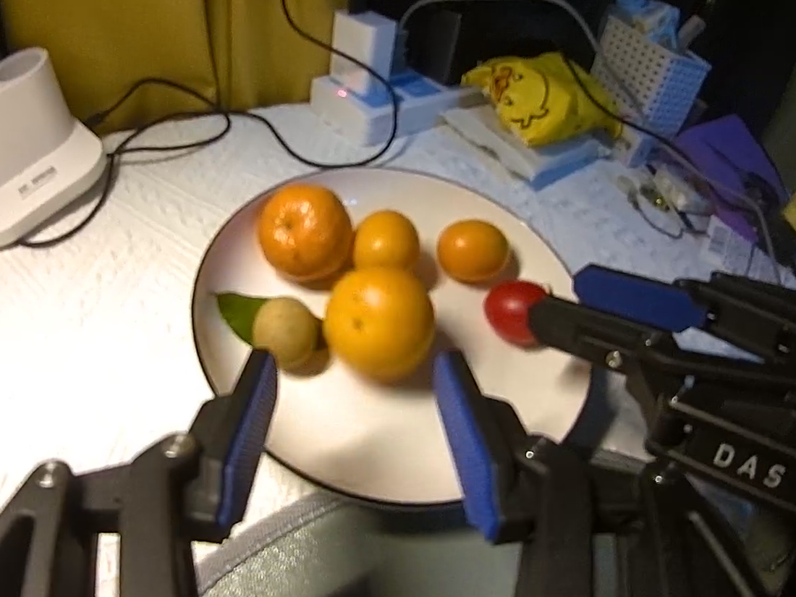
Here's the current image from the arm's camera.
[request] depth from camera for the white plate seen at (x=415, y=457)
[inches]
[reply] 6.2 inches
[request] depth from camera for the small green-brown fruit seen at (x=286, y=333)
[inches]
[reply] 6.6 inches
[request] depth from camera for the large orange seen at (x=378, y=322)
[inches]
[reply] 5.8 inches
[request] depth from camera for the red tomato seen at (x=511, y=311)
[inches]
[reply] 7.4 inches
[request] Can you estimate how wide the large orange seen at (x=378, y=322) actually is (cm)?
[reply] 4.0 centimetres
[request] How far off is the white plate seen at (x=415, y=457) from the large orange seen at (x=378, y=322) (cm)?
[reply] 5.9 centimetres
